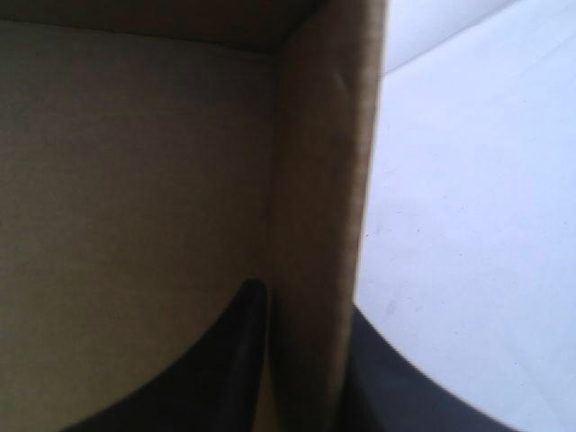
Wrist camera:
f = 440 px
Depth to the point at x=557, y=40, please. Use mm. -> Approximately 325 millimetres
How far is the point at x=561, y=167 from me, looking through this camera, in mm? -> Approximately 335 millimetres
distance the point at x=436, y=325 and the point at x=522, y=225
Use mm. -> Approximately 98 millimetres
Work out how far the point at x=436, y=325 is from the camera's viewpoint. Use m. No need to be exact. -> Approximately 0.33 metres
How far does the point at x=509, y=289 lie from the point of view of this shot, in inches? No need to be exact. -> Approximately 13 inches
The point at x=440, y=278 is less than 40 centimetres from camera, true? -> Yep
